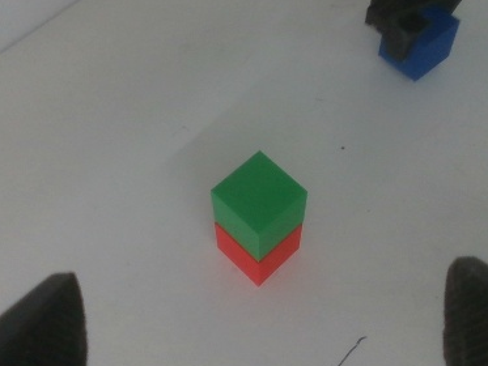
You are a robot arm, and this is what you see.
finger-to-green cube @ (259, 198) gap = 29.1 centimetres
